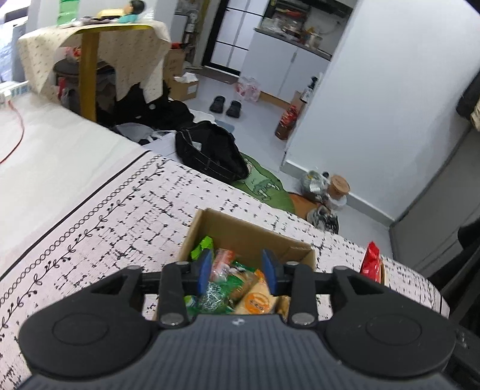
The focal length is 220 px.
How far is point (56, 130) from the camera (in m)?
0.418
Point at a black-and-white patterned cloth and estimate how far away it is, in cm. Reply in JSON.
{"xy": [120, 216], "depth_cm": 33.3}
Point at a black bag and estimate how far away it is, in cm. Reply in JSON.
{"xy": [210, 153], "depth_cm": 100.5}
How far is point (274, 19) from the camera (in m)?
1.966
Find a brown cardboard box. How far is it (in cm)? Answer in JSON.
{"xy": [249, 231], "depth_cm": 27.8}
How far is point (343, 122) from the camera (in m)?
1.119
